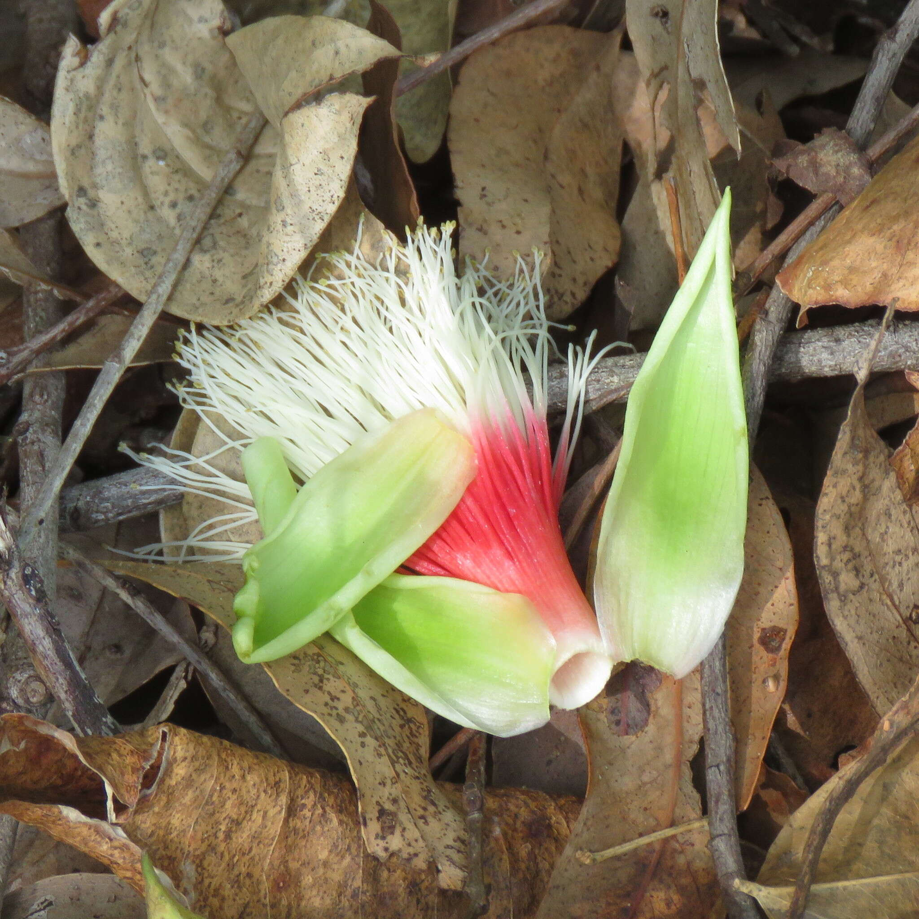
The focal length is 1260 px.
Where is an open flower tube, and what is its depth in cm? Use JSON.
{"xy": [403, 481], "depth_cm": 14.7}
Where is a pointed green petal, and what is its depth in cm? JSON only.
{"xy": [678, 478], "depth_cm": 14.2}
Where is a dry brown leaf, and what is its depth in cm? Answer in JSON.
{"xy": [352, 726], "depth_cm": 14.1}
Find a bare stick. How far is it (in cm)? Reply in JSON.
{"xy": [139, 326], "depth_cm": 15.5}
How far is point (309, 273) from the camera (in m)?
0.161
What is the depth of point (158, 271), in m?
0.161
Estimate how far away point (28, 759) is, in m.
0.139
